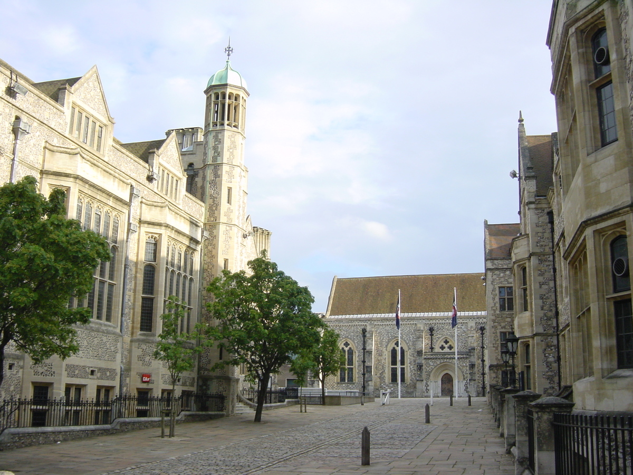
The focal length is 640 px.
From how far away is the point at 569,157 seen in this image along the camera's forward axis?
15.5 meters

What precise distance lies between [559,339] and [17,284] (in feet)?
58.3

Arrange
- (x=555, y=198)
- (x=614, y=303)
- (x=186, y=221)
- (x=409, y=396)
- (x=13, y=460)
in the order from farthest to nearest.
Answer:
(x=409, y=396)
(x=186, y=221)
(x=555, y=198)
(x=13, y=460)
(x=614, y=303)

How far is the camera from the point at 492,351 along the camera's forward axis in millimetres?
37906

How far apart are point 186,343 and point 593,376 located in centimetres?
1986

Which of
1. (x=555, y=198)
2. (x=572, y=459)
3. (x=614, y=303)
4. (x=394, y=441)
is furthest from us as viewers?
(x=555, y=198)

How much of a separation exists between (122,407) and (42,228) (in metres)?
11.8

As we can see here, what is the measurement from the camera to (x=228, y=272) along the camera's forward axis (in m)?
28.0

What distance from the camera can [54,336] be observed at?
14.8 metres

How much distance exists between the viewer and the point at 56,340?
17.4 metres

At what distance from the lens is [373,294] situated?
70250 mm

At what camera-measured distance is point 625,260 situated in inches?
464

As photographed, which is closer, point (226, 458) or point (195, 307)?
point (226, 458)

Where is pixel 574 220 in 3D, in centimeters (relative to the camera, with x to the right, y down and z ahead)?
(578, -38, 1422)

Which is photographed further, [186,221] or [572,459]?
[186,221]

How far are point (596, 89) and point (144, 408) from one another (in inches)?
781

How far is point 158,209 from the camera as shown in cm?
2683

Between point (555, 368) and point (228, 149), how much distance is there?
18.9 meters

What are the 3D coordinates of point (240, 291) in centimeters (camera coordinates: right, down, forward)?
(-322, 230, 2703)

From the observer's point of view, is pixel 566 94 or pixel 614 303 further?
pixel 566 94

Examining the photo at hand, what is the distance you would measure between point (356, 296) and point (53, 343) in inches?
2269

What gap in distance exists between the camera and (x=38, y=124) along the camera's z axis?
65.6 feet

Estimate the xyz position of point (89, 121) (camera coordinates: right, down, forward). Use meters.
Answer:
(-8.40, -4.30, 23.50)
